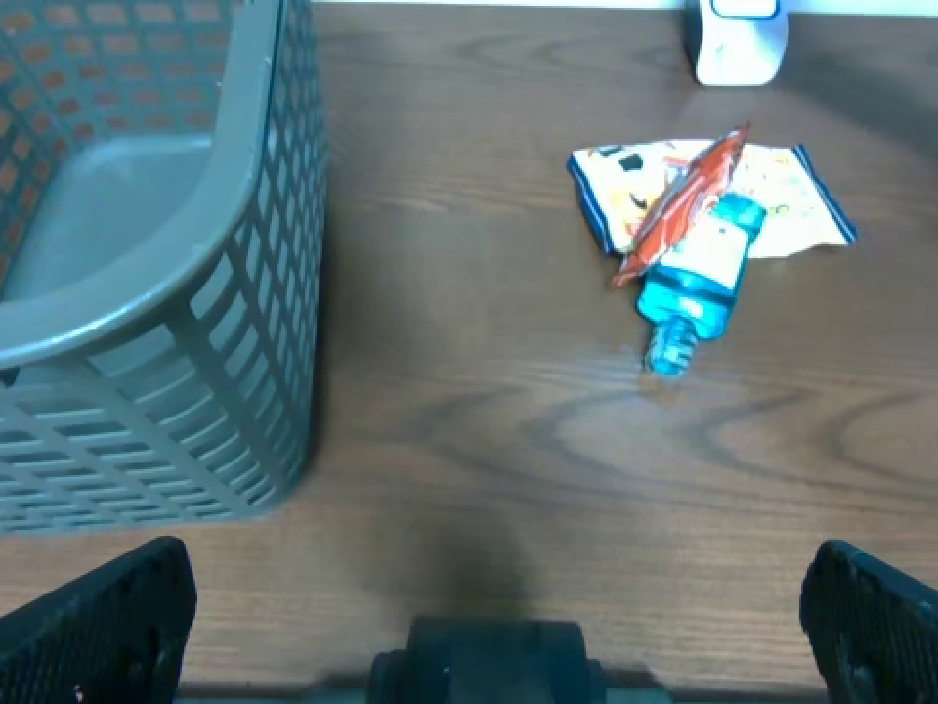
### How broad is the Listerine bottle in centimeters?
Roughly 6.7 centimeters.

